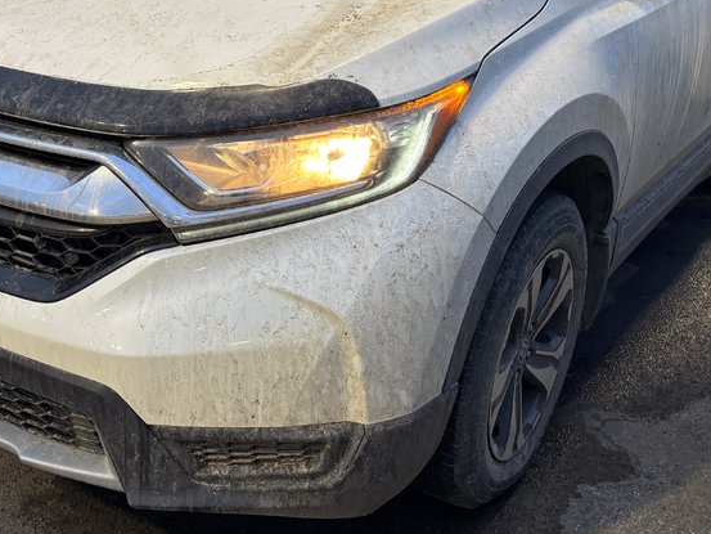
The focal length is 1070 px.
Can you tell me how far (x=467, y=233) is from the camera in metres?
2.26

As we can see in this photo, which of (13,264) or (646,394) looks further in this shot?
(646,394)

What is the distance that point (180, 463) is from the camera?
2.22 m

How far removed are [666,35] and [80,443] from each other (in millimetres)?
2101

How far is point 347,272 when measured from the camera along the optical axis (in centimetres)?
209

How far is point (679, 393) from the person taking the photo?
11.7 feet

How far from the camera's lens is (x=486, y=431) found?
8.52ft

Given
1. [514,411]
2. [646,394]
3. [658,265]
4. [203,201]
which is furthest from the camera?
[658,265]

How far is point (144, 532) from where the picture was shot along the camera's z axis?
108 inches

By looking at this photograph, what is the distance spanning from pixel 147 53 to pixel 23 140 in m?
0.33

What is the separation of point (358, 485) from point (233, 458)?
263 millimetres

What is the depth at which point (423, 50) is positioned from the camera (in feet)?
7.55

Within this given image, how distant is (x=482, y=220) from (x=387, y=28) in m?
0.47

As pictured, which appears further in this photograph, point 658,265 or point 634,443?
point 658,265

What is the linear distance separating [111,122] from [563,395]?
1.95m

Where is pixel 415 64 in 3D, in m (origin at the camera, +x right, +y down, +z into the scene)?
(0.13, -0.43, 2.27)

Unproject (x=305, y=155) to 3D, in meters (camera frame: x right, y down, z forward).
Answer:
(-0.10, -0.22, 2.14)

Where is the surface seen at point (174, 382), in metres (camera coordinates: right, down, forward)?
(-0.36, 0.23, 2.11)

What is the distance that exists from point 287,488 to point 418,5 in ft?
3.68

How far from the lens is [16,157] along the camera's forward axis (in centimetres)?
219

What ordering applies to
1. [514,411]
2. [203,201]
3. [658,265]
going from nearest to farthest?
[203,201]
[514,411]
[658,265]

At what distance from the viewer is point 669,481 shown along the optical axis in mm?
3097
